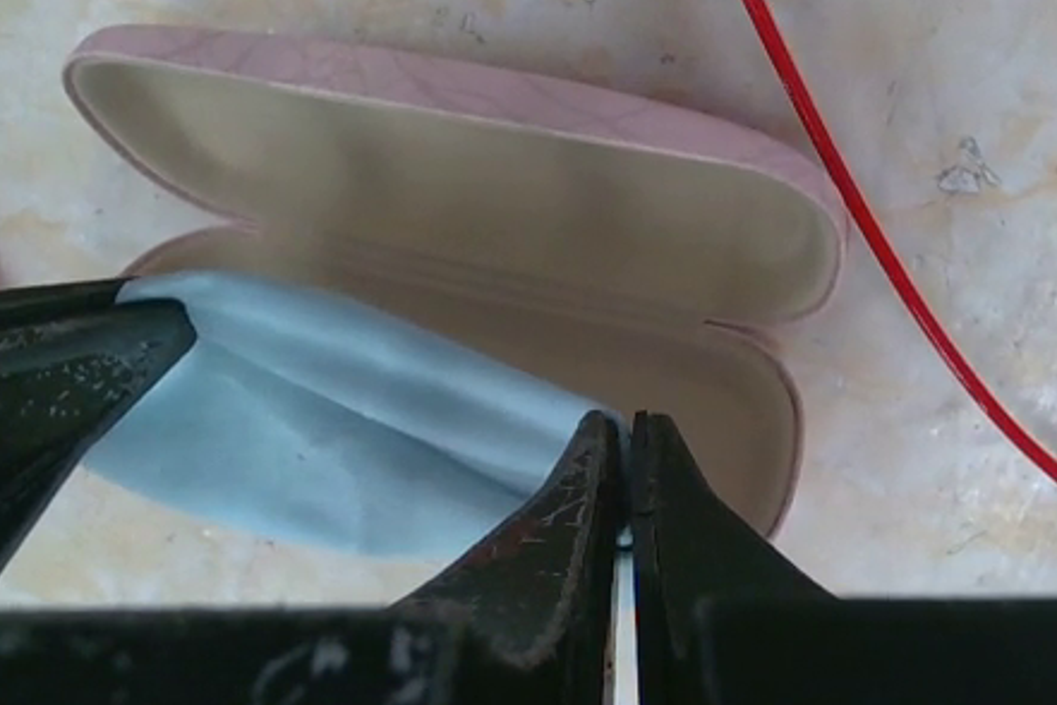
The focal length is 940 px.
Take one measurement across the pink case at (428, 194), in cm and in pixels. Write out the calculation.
Real span ≈ 14.5 cm
Edges: (75, 50), (756, 329)
Span in pixels = √((756 − 75)² + (329 − 50)²) = 736 px
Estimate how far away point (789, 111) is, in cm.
20.3
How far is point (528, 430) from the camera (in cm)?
15.4
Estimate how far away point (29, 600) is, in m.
0.269
